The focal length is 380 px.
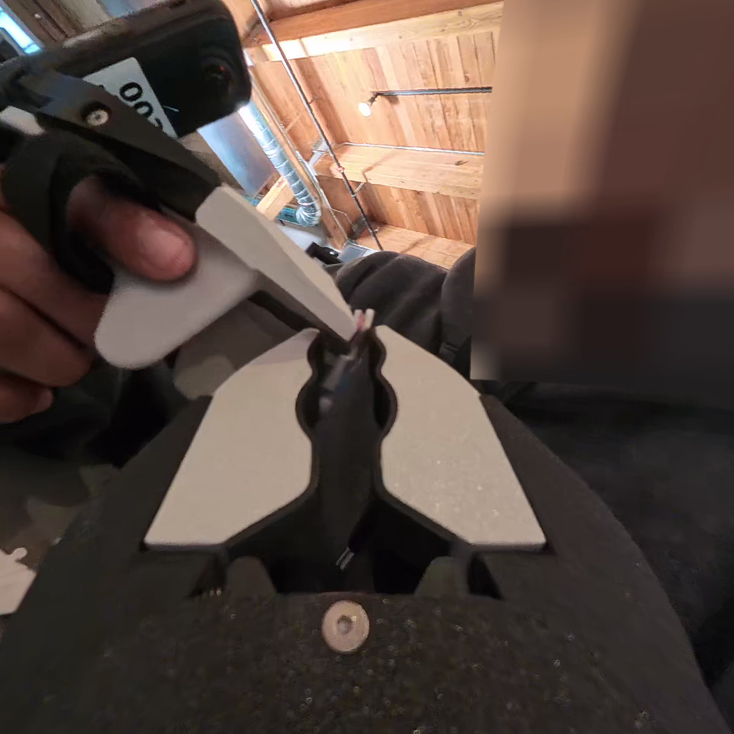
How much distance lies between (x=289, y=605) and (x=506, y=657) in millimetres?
28

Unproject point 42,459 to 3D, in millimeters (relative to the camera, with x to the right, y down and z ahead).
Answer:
(-234, 66, 266)

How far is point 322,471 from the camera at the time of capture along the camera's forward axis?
332 mm

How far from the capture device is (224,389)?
94 millimetres

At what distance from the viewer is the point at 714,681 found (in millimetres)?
197

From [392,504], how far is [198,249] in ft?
0.29

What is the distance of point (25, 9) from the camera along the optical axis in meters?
4.38

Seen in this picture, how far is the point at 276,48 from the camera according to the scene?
9.632 feet

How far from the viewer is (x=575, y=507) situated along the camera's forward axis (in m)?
0.07

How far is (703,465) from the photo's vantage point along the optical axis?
0.798 ft

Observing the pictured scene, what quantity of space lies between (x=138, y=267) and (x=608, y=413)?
294 mm

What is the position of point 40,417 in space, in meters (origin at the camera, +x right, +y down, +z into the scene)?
(-0.208, 0.032, 0.234)

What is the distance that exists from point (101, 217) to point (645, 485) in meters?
0.31

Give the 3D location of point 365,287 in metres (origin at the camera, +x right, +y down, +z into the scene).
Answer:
(-0.003, -0.085, 0.404)

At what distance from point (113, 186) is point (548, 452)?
12.8 centimetres

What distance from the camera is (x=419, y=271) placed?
402mm

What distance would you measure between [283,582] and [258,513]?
0.992 feet

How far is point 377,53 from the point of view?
10.084ft
